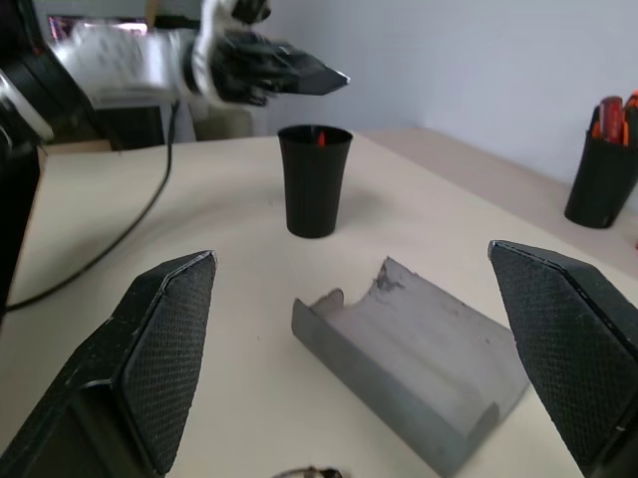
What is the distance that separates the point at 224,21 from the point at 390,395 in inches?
12.51

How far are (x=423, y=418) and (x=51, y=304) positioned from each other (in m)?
0.311

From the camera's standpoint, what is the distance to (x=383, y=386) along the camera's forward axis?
0.248 m

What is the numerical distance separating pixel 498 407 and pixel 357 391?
90 millimetres

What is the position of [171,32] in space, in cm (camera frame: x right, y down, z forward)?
(-12.7, -18.2, 34.5)

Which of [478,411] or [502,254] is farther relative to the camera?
[478,411]

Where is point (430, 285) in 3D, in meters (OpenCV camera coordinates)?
(0.095, 0.039, 0.329)

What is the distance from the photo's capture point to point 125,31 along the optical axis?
0.332 metres

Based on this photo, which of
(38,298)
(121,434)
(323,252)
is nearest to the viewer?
(121,434)

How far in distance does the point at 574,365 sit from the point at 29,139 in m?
0.389

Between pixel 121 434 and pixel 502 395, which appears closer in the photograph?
pixel 121 434

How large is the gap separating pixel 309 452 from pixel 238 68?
0.299m

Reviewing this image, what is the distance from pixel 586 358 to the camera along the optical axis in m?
0.066

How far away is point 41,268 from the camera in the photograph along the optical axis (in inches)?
14.91

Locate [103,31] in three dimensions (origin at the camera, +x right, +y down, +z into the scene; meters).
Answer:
(-0.177, -0.173, 0.326)

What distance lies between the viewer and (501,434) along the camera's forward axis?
249 millimetres

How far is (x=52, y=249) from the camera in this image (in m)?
0.407

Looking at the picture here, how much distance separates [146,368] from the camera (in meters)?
0.063

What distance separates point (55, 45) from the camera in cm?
32.1

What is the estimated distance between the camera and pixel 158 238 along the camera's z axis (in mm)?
431

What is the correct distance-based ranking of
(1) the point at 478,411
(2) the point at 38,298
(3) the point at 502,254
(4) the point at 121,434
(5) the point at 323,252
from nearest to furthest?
1. (4) the point at 121,434
2. (3) the point at 502,254
3. (1) the point at 478,411
4. (2) the point at 38,298
5. (5) the point at 323,252

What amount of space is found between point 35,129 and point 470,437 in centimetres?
38.8

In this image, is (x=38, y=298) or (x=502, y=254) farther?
(x=38, y=298)
